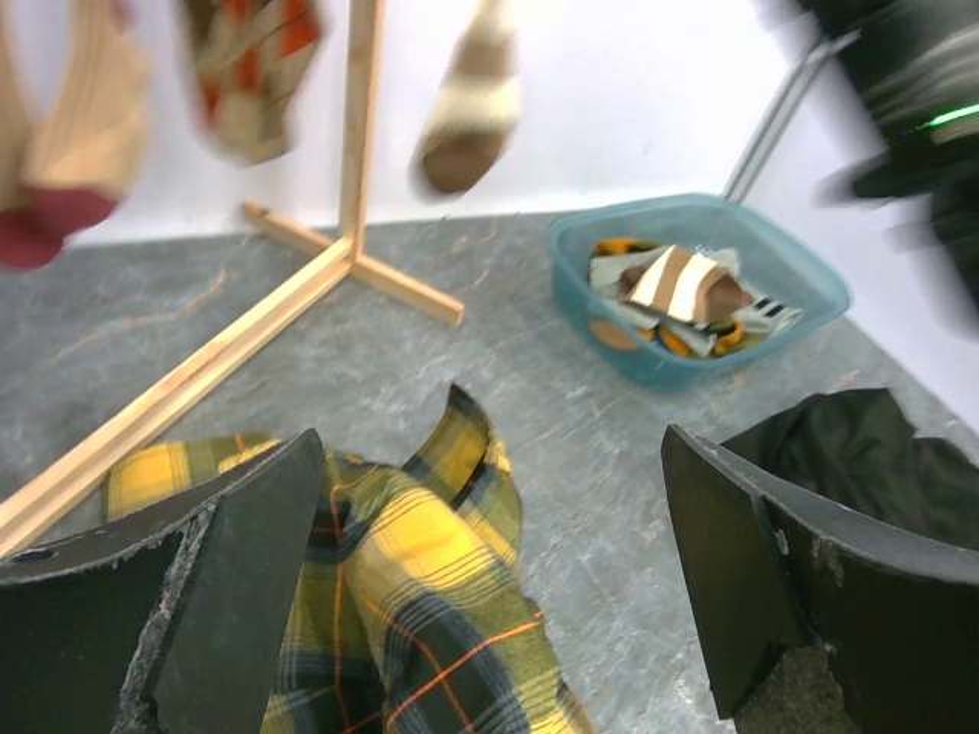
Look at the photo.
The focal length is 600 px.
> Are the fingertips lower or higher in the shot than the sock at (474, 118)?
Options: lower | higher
lower
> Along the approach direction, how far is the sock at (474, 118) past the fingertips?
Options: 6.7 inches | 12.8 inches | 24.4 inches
6.7 inches
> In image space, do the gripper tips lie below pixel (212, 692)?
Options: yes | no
no
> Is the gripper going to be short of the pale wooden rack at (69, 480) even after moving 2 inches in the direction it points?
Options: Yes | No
Yes
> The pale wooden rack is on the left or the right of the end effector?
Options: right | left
left
